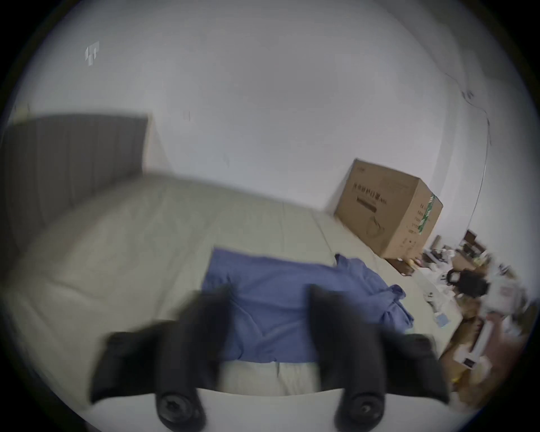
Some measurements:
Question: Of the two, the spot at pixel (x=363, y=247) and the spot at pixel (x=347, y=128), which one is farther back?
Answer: the spot at pixel (x=347, y=128)

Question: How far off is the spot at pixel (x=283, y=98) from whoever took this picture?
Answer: 86.1 cm

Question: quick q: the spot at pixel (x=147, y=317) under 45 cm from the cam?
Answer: yep

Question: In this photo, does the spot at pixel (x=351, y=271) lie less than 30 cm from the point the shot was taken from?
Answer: nope

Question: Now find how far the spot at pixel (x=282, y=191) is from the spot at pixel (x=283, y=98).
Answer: 65.5 cm

